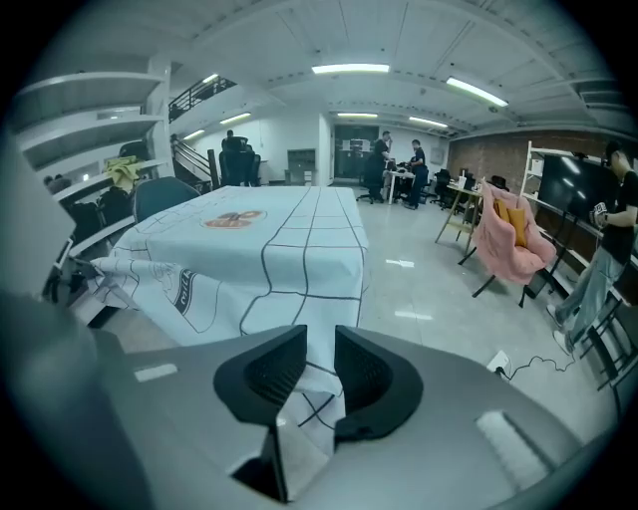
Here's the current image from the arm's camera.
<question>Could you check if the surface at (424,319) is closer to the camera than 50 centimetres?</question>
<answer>No.</answer>
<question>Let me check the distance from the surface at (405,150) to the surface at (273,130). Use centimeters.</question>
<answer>441 centimetres.</answer>
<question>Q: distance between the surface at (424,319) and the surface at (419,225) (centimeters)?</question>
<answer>191 centimetres.</answer>
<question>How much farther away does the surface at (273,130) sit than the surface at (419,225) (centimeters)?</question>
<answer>155 centimetres.</answer>
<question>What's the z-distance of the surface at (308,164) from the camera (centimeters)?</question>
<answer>411 centimetres.</answer>
